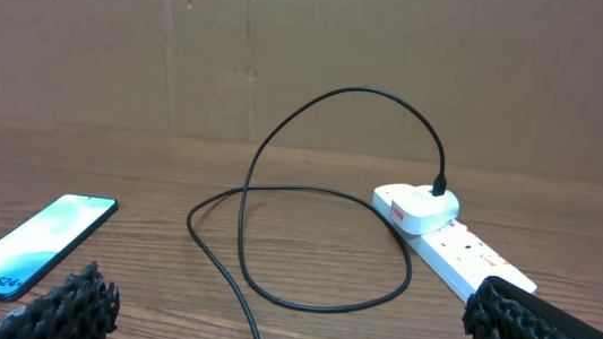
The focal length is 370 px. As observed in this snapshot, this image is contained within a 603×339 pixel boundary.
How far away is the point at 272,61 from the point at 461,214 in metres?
0.362

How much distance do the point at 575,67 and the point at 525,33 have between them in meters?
0.090

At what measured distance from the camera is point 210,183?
52.0 cm

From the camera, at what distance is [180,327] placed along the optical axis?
304 millimetres

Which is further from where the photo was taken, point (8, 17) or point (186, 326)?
point (8, 17)

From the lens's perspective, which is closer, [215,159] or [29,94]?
[215,159]

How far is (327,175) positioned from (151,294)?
0.302 meters

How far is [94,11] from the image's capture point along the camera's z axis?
0.598 m

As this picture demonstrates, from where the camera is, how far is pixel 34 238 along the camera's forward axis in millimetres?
381

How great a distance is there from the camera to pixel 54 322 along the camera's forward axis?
0.072 metres

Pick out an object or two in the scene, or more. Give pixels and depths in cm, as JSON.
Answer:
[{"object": "brown cardboard wall", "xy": [395, 35], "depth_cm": 54.3}]

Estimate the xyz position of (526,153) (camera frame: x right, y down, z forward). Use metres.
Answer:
(0.361, -0.026, 0.586)

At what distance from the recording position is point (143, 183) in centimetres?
51.1

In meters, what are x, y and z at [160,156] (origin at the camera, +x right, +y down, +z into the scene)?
(-0.227, -0.021, 0.588)

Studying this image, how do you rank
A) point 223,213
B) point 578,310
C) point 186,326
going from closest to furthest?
point 186,326, point 578,310, point 223,213

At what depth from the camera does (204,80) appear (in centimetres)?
62.0

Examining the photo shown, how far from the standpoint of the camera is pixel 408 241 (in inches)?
16.06

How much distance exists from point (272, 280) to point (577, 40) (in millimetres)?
530
